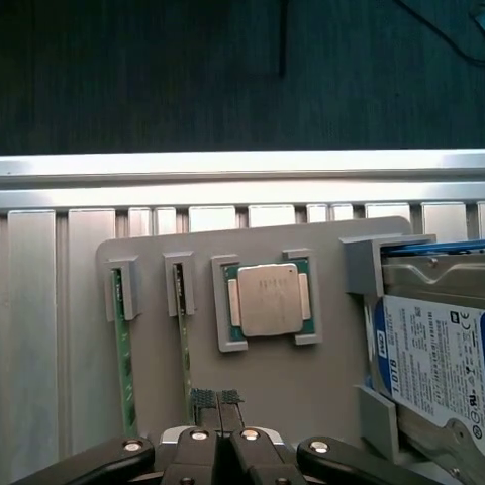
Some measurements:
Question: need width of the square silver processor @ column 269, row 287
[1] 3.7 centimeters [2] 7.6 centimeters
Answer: 1

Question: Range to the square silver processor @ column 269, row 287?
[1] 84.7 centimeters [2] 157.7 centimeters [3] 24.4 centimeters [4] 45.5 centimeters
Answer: 3

